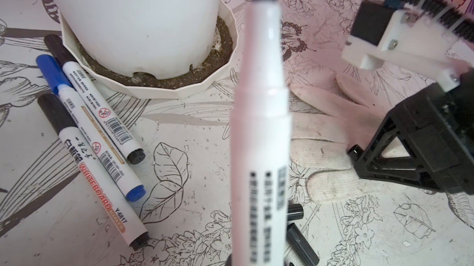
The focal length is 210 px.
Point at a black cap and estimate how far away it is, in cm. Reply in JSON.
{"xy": [53, 109], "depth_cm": 16.7}
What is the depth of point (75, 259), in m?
0.145
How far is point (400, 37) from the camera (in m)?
0.166
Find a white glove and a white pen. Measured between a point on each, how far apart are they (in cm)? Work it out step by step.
White glove: pixel (325, 134), depth ≈ 23.0 cm
White pen: pixel (263, 76), depth ≈ 4.1 cm
Gap in the image plane ≈ 7.4 cm
Depth gap = 23.0 − 4.1 = 18.9 cm
Distance = √(gap in the image plane² + depth gap²) = √(7.4² + 18.9²) = 20.3 cm
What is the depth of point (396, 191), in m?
0.233
